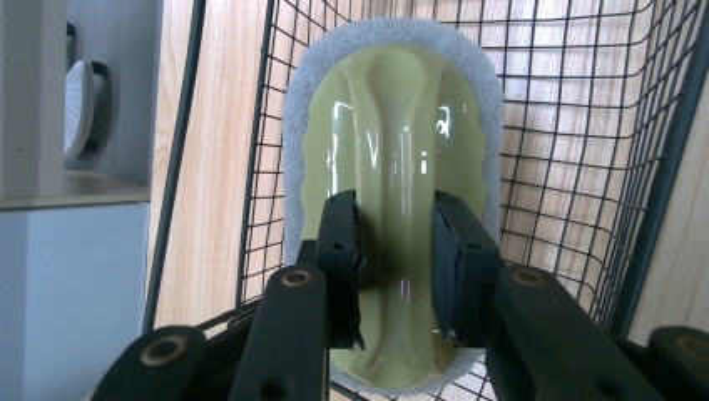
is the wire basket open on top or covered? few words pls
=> open on top
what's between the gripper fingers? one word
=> scrubber
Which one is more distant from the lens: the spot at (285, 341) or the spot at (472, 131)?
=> The spot at (472, 131).
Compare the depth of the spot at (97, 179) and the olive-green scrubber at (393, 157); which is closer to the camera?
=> The olive-green scrubber at (393, 157).
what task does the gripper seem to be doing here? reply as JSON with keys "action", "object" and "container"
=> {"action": "picking up or placing", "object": "green-handled scrubber", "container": "black wire basket"}
